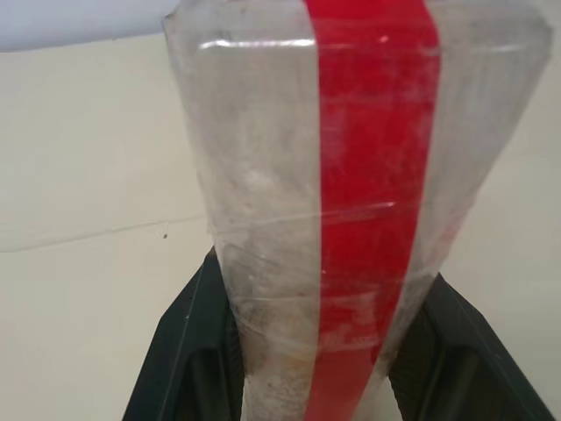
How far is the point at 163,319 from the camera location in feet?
0.21

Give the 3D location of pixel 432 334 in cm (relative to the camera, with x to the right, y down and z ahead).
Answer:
(2.7, 2.2, 6.1)

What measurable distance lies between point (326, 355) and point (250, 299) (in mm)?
17

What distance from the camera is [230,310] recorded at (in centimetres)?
6.5

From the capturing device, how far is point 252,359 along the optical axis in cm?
6.8

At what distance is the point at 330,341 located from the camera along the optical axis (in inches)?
2.41

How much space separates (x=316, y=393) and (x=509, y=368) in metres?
0.04

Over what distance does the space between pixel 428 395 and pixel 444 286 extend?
2.0 cm

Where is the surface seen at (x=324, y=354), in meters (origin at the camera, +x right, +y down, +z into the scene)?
(0.008, 0.026, 0.062)

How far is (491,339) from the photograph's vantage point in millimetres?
63

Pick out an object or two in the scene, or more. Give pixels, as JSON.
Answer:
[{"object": "bottle", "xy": [262, 219]}]

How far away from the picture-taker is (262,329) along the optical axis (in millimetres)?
63

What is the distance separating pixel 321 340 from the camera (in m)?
0.06

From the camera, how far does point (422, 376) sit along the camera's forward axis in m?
0.06
